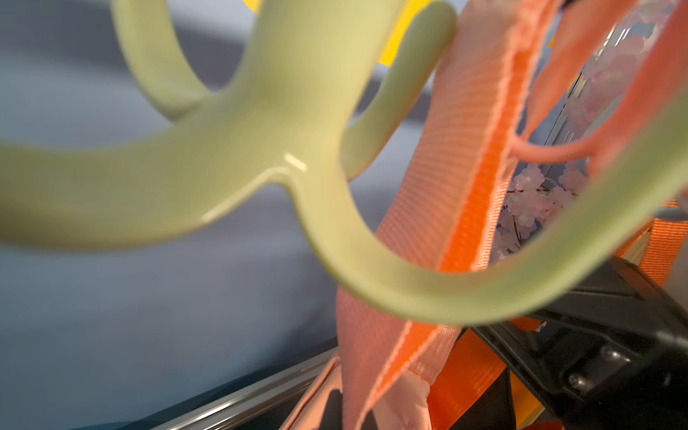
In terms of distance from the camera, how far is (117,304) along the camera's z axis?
245 mm

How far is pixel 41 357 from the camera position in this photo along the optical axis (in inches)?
9.01

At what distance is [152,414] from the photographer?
1.098 ft

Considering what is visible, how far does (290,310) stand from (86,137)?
0.951 ft

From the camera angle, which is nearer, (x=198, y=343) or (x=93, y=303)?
(x=93, y=303)

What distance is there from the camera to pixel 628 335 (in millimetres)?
109

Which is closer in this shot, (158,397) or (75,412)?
(75,412)

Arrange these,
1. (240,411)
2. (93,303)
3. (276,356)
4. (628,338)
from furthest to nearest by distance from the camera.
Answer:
(276,356) → (240,411) → (93,303) → (628,338)

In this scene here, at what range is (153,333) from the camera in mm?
280

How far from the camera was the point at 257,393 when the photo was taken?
390 mm

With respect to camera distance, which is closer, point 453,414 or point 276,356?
point 453,414

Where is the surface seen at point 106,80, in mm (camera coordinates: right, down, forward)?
(-147, -77, 177)

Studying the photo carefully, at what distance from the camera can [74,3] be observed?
0.515 ft

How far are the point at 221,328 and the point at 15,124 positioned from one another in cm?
24.8

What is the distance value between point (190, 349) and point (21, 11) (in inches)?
11.72

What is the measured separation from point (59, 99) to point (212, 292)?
0.196 meters

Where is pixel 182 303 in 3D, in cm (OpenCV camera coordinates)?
(-16.6, 8.5, 28.4)

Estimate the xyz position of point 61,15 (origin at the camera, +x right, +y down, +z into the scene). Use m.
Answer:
(-0.151, -0.100, 0.156)

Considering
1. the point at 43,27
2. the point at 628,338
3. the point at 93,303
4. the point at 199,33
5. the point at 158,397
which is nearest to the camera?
the point at 628,338

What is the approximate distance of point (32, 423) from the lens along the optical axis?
9.80 inches

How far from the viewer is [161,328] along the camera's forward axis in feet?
0.927

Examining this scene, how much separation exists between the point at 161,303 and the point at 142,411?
6.40 inches

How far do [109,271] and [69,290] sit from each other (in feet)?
0.094
